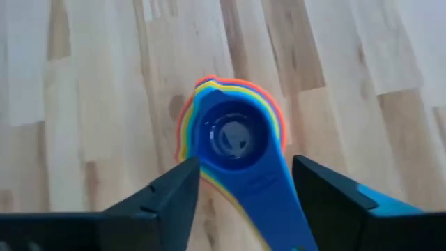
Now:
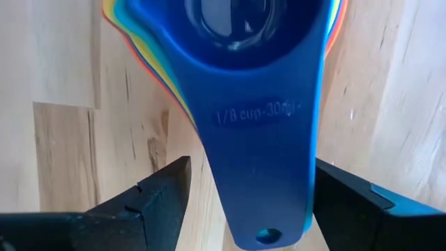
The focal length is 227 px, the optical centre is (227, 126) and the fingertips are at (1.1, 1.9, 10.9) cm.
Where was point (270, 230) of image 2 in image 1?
[297, 248]
